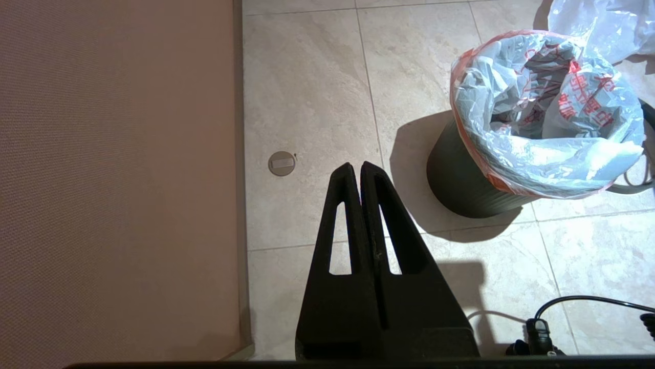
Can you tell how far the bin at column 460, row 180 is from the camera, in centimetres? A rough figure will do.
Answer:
57 centimeters
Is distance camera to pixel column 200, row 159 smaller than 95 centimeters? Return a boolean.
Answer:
true
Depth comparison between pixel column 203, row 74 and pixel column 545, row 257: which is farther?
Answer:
pixel column 545, row 257
